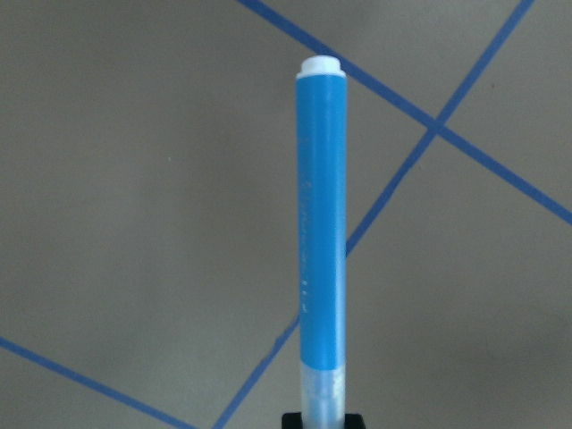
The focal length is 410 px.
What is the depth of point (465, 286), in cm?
41.1
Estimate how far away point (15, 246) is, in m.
0.376
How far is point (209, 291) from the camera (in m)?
0.397
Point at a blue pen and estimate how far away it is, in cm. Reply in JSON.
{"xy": [320, 80], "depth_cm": 11.6}
